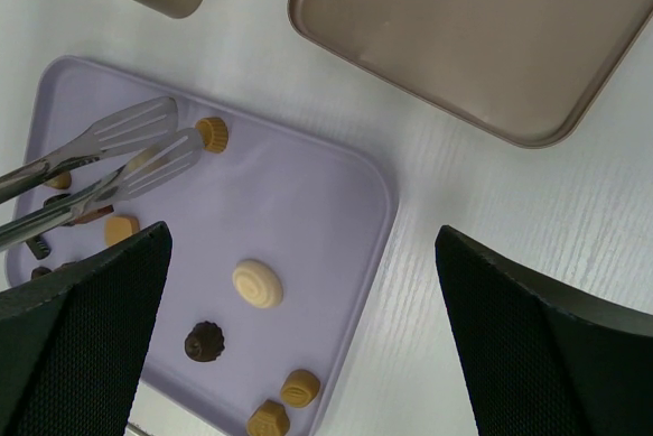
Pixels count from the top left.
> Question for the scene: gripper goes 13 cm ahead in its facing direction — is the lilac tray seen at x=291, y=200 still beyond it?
no
